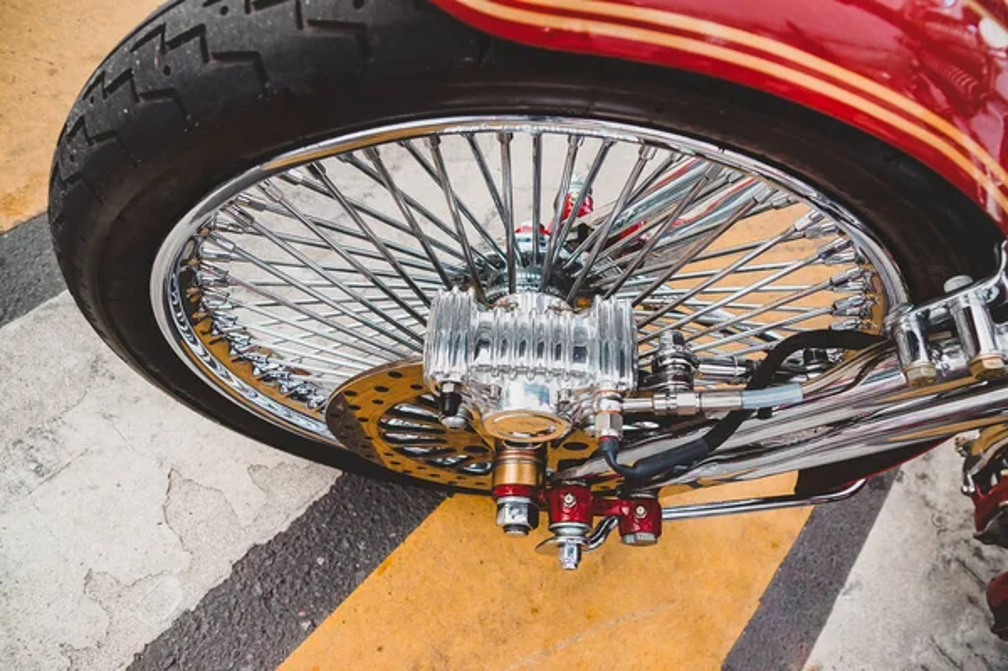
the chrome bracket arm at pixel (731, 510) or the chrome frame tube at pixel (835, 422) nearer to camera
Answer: the chrome frame tube
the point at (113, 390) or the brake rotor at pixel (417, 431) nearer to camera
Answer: the brake rotor at pixel (417, 431)
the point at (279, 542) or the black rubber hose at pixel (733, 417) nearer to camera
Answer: the black rubber hose at pixel (733, 417)
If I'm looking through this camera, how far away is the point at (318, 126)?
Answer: 58 cm
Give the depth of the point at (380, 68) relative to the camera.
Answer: 55 cm
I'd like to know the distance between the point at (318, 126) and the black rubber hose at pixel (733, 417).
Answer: 26 cm
